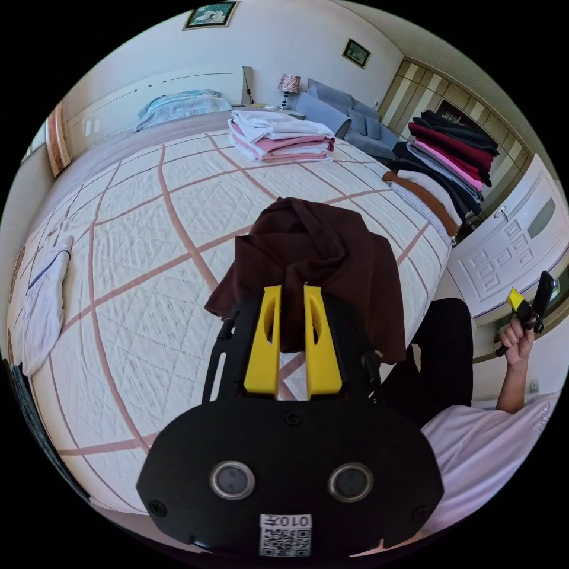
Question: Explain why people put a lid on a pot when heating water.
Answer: A lid traps heat and steam, so the water boils faster and uses less energy.

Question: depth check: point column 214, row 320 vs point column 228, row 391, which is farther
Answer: The more distant is point column 214, row 320.

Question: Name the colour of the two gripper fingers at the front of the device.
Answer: The two gripper fingers are yellow.

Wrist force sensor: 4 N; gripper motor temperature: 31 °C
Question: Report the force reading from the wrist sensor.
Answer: The wrist force sensor reads 4 N.

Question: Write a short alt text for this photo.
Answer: A fisheye view of a bedroom, with a gripper over a dark crumpled cloth on a bed and piles of folded fabric nearby.

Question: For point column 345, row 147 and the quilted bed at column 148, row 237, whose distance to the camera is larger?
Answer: My answer is point column 345, row 147.

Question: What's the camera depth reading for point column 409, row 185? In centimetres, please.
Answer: Somewhere near 47.0 centimetres.

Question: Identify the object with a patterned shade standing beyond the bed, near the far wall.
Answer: It is a table lamp.

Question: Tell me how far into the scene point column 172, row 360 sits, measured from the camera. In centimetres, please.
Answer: Roughly 15.7 centimetres from the viewpoint.

